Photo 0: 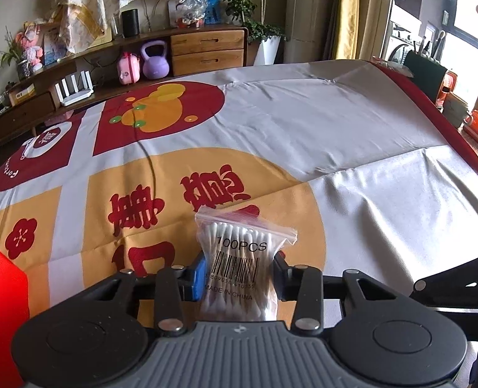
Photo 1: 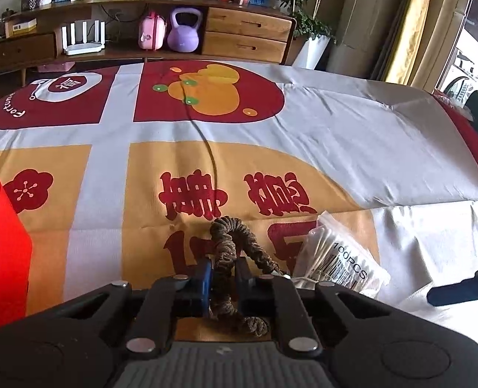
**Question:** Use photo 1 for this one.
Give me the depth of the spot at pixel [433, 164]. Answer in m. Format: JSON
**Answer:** {"answer_m": 0.378}

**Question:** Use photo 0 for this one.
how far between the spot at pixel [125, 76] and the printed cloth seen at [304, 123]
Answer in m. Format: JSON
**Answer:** {"answer_m": 1.393}

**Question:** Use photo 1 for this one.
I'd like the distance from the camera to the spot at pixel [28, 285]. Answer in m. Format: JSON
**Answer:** {"answer_m": 0.135}

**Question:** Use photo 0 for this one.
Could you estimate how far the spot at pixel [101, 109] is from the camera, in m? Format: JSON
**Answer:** {"answer_m": 0.353}

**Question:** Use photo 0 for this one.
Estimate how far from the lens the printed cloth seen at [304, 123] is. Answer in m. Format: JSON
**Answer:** {"answer_m": 0.314}

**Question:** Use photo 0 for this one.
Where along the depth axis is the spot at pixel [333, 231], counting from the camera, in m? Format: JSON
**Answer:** {"answer_m": 0.187}

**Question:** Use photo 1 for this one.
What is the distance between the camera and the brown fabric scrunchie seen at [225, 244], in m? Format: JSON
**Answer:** {"answer_m": 0.160}

